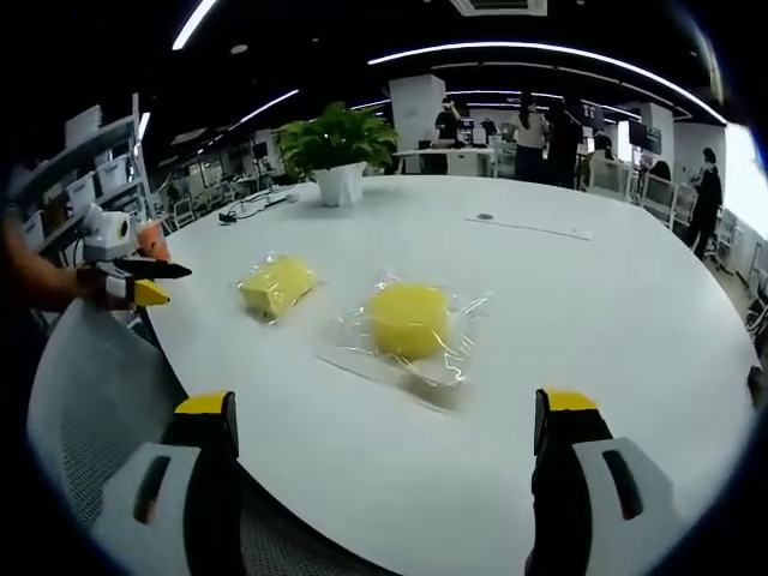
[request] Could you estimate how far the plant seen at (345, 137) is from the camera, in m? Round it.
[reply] 0.64m
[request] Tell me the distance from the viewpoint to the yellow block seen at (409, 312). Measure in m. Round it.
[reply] 0.23m
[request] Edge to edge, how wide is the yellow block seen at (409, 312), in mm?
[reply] 68mm
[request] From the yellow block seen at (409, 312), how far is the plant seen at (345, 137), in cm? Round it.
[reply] 62cm
